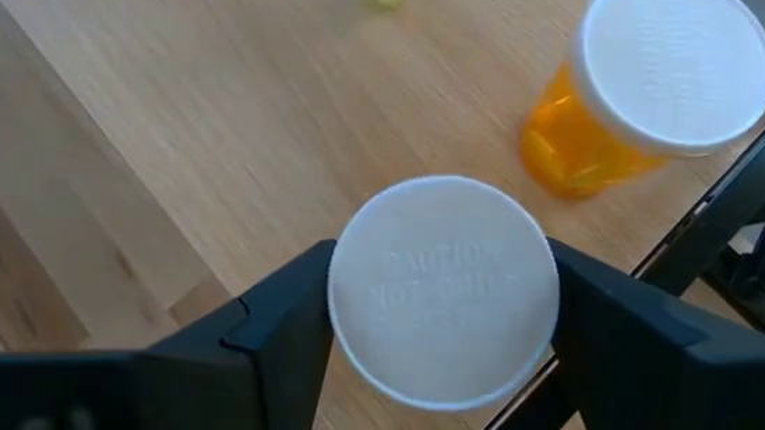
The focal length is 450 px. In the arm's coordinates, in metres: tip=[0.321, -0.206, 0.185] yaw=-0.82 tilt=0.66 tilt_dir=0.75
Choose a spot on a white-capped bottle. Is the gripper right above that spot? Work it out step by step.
White-capped bottle: at (443, 286)
Spot straight below the gripper: (444, 256)
Error right in the picture ≈ -0.003 m
Error up in the picture ≈ -0.009 m
Picture right, in the arm's axes = (cos(yaw), sin(yaw)) = (cos(-0.82), sin(-0.82)) = (0.682, -0.731)
Picture up, in the arm's axes = (-sin(yaw), cos(yaw)) = (0.731, 0.682)
Move = error right × picture right + error up × picture up = -0.003 × (0.682, -0.731) + (-0.009) × (0.731, 0.682) = (-0.009, -0.004) m
Goal = tip + move = (0.321, -0.206) + (-0.009, -0.004) = (0.312, -0.210) m
Length of the move = √((-0.009)² + (-0.004)²) = 0.010 m
Lined up (within 0.02 m)? 0.010 < 0.02, so yes
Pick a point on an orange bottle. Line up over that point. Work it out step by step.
Orange bottle: at (644, 81)
Spot straight below the gripper: (444, 256)
Error right in the picture ≈ 0.043 m
Error up in the picture ≈ 0.035 m
Picture right, in the arm's axes = (cos(yaw), sin(yaw)) = (cos(-0.82), sin(-0.82)) = (0.682, -0.731)
Picture up, in the arm's axes = (-sin(yaw), cos(yaw)) = (0.731, 0.682)
Move = error right × picture right + error up × picture up = 0.043 × (0.682, -0.731) + 0.035 × (0.731, 0.682) = (0.055, -0.008) m
Goal = tip + move = (0.321, -0.206) + (0.055, -0.008) = (0.376, -0.214) m
Length of the move = √(0.055² + (-0.008)²) = 0.056 m
Lined up to begin with (within 0.02 m)? 0.056 ≥ 0.02, so no
